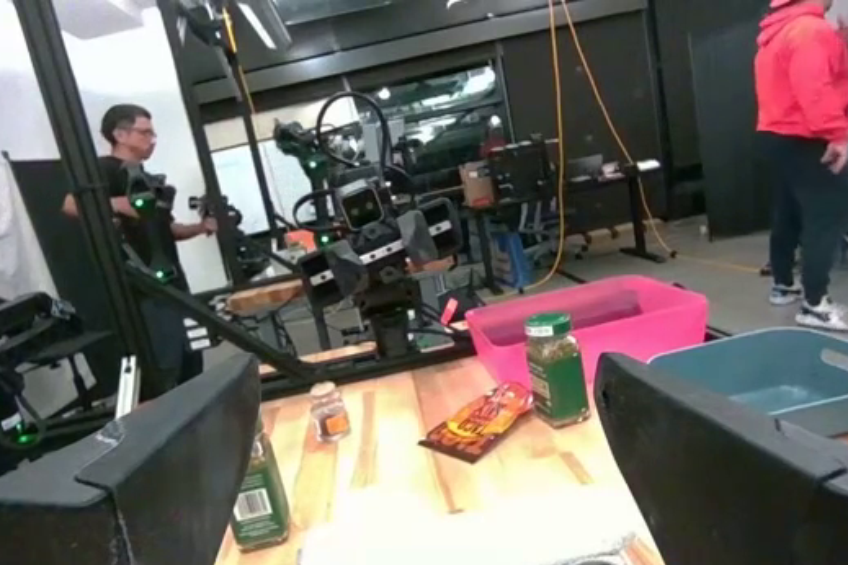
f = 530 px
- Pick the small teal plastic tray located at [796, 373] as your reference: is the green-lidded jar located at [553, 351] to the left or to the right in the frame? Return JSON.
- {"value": "left"}
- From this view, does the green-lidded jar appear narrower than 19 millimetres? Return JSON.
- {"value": false}
